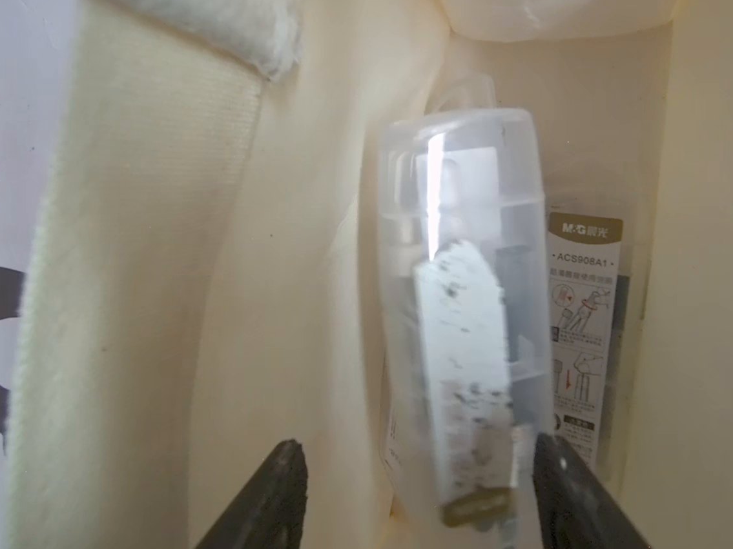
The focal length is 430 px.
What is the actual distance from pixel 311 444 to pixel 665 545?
4.71 inches

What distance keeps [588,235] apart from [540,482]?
83 mm

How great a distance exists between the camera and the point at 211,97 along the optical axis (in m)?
0.076

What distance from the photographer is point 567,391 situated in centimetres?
15.1

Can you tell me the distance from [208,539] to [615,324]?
0.129 m

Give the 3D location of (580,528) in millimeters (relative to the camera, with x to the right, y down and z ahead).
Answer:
(37, 40, 75)

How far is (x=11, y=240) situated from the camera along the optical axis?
31.4 centimetres

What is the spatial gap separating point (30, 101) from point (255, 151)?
310mm

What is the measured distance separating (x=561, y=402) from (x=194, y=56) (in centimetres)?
14.8

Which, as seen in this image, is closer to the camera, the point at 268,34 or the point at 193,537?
the point at 268,34

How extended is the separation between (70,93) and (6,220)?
1.032ft

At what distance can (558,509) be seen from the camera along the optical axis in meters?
0.086

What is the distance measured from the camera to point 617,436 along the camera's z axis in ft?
0.487

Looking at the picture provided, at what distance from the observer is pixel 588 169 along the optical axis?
0.470 ft

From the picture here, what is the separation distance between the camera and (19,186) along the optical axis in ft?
1.022

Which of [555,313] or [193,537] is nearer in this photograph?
[193,537]

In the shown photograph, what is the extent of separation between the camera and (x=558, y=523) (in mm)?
87

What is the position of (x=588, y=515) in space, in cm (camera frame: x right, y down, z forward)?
(3.8, 3.8, 7.4)

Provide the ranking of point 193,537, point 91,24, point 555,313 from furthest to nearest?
point 555,313 → point 193,537 → point 91,24

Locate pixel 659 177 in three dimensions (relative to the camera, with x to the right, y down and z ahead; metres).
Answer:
(0.099, -0.031, 0.134)

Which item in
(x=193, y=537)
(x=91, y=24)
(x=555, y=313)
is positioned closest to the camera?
(x=91, y=24)

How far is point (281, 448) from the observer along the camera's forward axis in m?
0.098
